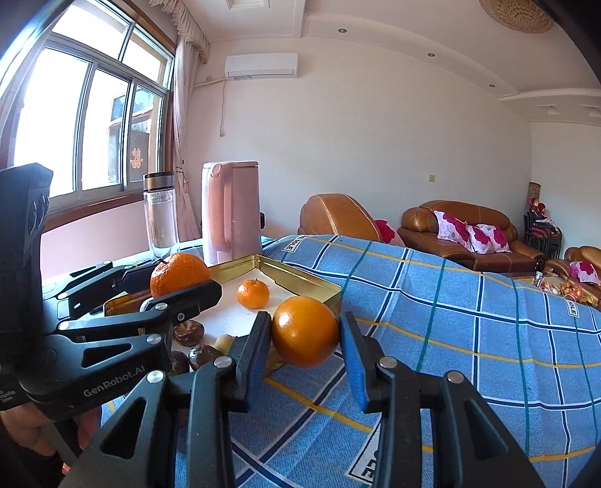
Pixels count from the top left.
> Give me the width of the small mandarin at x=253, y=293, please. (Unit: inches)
About 1.9 in across.
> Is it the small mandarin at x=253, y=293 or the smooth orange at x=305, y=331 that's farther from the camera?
I think the small mandarin.
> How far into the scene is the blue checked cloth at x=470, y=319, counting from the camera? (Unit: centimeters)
It's about 27.4 cm away.
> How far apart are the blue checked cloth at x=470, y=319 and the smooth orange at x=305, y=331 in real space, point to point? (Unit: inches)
Close to 12.2 in.
